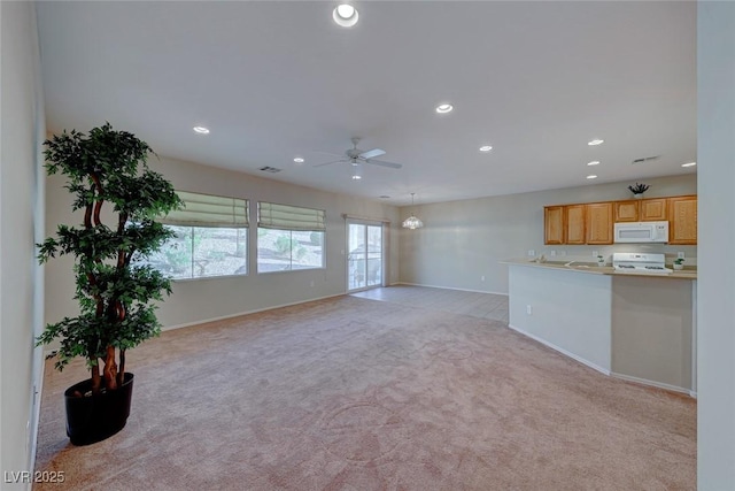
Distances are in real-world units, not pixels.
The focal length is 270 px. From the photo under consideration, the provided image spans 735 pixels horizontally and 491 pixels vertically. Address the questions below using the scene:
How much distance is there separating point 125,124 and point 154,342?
2.82 metres

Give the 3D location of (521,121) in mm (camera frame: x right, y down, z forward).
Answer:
(1676, -1345, 2943)

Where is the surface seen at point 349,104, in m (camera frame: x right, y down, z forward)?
(-0.17, -1.35, 2.59)

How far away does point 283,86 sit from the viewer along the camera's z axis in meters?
2.33

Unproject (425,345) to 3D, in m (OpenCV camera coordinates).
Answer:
(0.78, 1.35, 3.67)

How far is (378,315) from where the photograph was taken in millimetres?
5191

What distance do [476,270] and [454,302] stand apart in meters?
1.93

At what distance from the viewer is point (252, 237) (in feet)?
17.6

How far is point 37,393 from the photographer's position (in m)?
2.13

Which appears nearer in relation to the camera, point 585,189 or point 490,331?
point 490,331

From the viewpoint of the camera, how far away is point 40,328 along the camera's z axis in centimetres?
254

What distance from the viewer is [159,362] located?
3131 millimetres

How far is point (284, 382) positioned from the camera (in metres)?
2.70

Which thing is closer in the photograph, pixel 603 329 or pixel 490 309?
pixel 603 329

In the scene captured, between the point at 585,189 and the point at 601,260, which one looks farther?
the point at 585,189

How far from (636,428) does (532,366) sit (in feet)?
3.42

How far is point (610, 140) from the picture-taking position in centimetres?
350

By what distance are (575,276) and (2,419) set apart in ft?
14.5

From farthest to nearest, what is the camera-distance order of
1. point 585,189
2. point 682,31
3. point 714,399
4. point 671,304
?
point 585,189 → point 671,304 → point 682,31 → point 714,399

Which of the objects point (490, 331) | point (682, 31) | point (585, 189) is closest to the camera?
point (682, 31)

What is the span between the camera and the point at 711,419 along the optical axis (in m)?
1.08

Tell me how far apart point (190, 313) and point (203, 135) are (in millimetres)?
2925

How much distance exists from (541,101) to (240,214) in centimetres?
491
